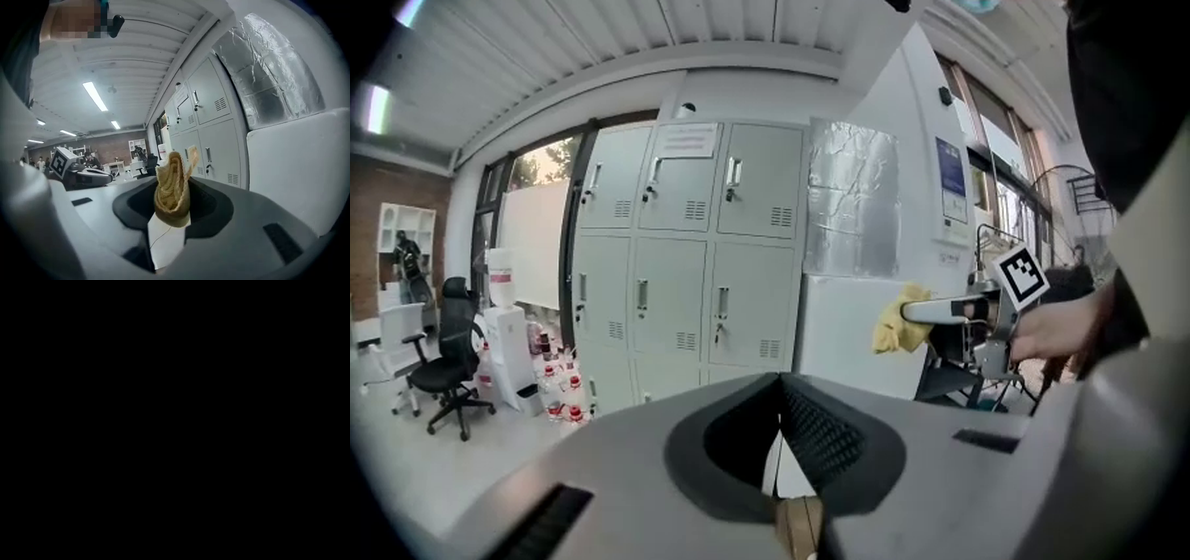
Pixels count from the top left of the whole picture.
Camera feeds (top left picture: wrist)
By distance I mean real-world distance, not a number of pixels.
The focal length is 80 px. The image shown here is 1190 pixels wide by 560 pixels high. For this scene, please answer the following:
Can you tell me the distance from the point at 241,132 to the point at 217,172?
314 millimetres

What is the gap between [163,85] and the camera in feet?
6.277

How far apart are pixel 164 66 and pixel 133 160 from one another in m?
5.041

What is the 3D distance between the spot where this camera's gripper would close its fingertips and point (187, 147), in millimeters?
707

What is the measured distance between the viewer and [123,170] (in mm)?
4495

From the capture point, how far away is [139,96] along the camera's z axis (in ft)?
7.694

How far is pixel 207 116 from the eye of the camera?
53.6cm

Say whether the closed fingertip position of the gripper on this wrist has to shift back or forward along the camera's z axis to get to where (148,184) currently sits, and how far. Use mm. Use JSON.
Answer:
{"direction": "back", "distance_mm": 31}

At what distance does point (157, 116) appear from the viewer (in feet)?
12.533

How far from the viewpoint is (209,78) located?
1.491 feet

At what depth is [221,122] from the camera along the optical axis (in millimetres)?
449

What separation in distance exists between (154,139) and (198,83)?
4209 millimetres

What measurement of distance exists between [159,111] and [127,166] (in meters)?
3.981

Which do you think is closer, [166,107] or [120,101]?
[166,107]

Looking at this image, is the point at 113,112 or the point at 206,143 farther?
the point at 113,112

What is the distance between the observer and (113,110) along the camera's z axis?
103.77 inches

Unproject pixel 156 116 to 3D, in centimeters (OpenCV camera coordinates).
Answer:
(-84.5, -97.0, 381.0)

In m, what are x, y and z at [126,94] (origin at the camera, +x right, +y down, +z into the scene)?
(-1.407, -1.245, 2.080)

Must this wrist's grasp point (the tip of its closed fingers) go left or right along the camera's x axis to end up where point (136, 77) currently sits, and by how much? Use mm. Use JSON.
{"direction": "left", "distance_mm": 874}

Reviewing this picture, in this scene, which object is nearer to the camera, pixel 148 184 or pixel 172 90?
pixel 148 184

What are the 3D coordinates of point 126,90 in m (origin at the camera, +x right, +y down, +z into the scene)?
(-1.316, -1.270, 1.887)

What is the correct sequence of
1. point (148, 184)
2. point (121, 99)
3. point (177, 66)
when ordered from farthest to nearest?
point (121, 99)
point (177, 66)
point (148, 184)

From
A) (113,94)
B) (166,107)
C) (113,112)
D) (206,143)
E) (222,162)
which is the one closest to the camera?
(222,162)

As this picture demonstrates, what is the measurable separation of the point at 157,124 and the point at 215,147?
3.836m

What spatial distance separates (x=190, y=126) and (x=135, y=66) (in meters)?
1.680

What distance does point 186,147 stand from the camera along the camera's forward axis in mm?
827

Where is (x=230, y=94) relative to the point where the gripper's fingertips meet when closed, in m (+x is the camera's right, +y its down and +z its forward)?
(0.306, -0.281, 0.262)
